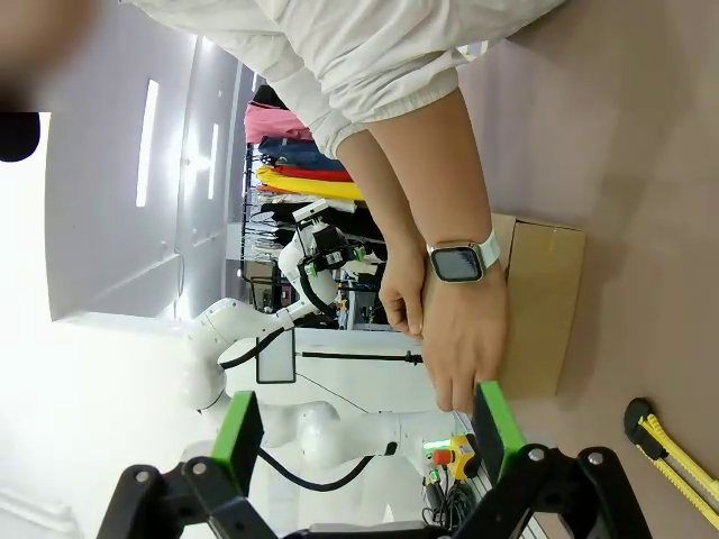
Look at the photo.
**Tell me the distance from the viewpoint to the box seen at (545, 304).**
37.3 cm

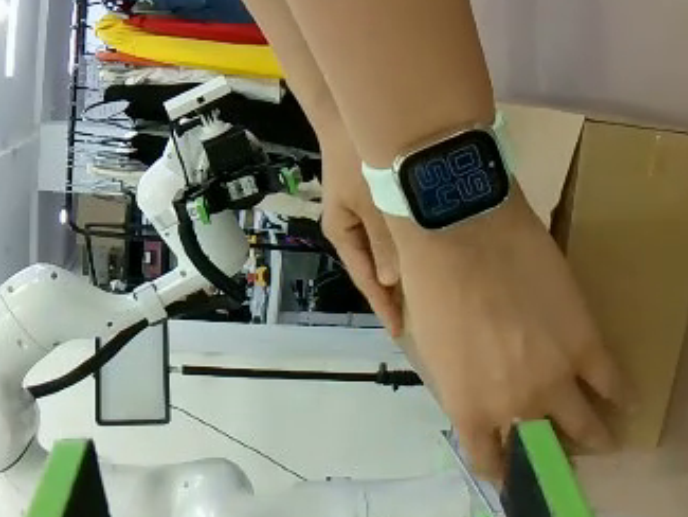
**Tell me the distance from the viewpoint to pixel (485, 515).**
95.4 cm

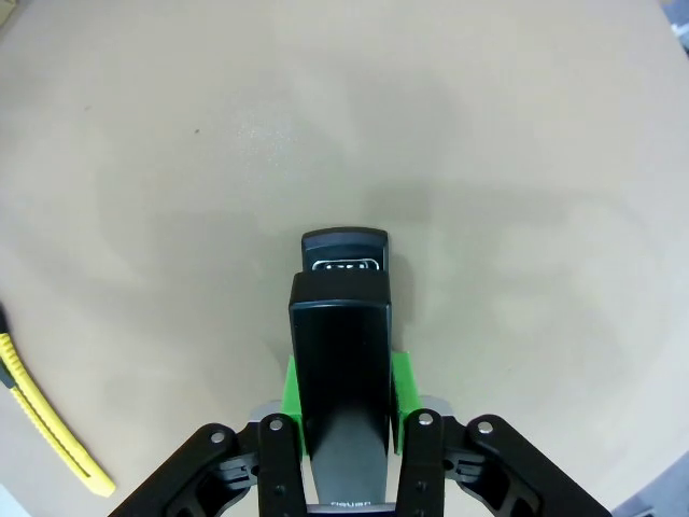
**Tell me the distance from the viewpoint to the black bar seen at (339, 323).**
10.0 cm

